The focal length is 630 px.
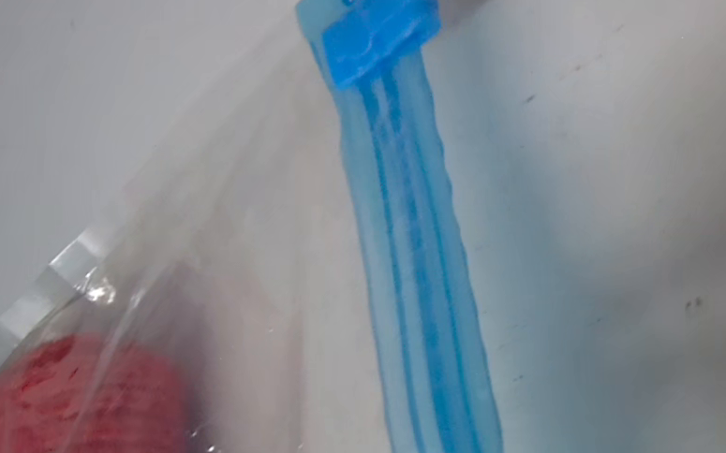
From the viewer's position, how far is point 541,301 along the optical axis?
0.470ft

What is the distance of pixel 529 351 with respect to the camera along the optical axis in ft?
0.47

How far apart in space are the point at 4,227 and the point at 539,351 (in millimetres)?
327

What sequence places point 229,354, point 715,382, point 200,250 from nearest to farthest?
point 715,382 → point 229,354 → point 200,250

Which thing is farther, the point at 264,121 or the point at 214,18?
the point at 214,18

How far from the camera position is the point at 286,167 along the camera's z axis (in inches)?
8.62

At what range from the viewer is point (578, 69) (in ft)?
0.47

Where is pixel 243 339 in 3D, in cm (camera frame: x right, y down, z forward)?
(-3.5, 3.5, 22.0)

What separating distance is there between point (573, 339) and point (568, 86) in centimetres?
5.5

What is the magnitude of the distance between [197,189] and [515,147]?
0.453ft

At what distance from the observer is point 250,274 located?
22.3 cm

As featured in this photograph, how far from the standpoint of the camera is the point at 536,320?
0.14 metres

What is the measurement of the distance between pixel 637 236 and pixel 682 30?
0.137 feet

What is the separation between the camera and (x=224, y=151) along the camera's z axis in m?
0.25

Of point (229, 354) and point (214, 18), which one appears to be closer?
point (229, 354)

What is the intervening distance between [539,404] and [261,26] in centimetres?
15.7

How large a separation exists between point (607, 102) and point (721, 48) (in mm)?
27

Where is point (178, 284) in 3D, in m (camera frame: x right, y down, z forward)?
(-0.061, 0.021, 0.257)

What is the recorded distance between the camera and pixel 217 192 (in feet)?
0.81

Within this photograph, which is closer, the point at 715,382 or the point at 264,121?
the point at 715,382

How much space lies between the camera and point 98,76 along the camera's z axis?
0.33 metres

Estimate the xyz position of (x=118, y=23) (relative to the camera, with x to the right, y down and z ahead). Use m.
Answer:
(-0.094, -0.076, 0.321)

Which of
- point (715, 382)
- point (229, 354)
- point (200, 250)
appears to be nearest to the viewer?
point (715, 382)
